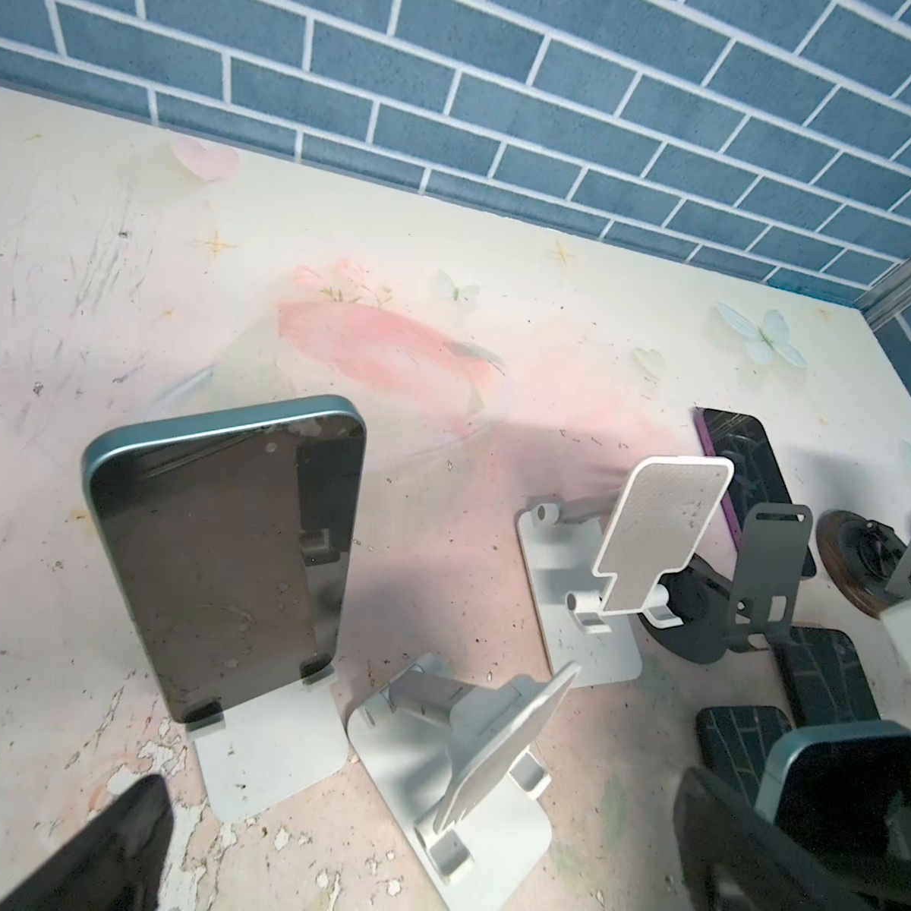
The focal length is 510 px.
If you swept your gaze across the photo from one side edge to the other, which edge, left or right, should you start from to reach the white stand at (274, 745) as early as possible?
left

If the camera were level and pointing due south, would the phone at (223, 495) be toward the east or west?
east

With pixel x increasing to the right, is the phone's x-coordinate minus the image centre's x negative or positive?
negative

